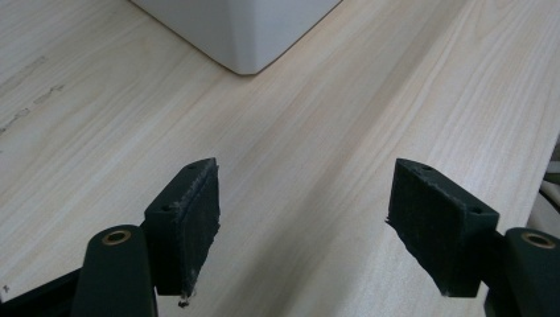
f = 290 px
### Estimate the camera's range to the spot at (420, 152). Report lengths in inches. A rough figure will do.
7

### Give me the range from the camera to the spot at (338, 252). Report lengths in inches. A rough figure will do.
6

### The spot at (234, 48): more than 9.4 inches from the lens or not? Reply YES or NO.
NO

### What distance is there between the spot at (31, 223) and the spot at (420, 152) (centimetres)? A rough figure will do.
21

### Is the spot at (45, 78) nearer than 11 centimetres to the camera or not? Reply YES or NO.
NO

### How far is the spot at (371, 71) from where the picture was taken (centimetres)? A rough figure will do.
19

